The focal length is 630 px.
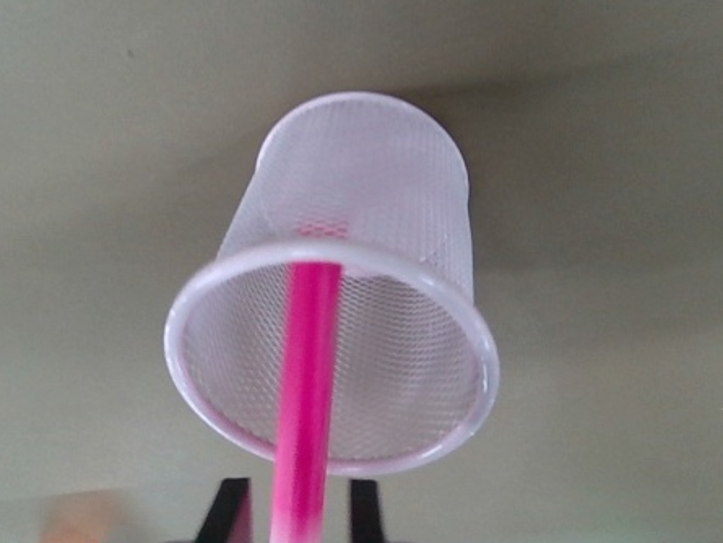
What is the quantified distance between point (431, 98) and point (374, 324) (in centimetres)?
8.3

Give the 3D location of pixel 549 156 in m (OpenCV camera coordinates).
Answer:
(0.066, -0.040, 0.225)

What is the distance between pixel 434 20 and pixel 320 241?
0.319 ft

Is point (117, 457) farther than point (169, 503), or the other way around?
point (169, 503)

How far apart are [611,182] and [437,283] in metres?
0.12

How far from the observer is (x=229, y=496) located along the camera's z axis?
14.8 cm

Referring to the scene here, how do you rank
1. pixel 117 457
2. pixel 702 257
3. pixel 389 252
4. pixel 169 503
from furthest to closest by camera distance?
pixel 169 503
pixel 117 457
pixel 702 257
pixel 389 252

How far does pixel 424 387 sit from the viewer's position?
7.91 inches

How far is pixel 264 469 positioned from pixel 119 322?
129mm

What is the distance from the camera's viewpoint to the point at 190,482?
1.265 ft

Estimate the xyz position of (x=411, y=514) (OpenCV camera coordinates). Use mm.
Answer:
(31, 149, 384)

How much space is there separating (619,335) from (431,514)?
17.4cm

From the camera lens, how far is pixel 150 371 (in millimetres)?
322

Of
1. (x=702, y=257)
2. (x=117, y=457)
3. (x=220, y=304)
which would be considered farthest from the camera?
(x=117, y=457)

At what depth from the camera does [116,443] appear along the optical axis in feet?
1.21

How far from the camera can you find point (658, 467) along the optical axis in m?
0.33

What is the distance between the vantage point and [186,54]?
0.21 m

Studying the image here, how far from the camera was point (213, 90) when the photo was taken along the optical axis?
0.22m

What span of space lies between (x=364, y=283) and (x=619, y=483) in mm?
199

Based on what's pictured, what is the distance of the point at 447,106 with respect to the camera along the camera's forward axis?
0.710 ft

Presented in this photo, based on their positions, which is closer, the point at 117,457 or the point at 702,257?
the point at 702,257

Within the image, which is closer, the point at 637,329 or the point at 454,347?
the point at 454,347

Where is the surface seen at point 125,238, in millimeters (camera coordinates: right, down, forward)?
(-101, -14, 266)
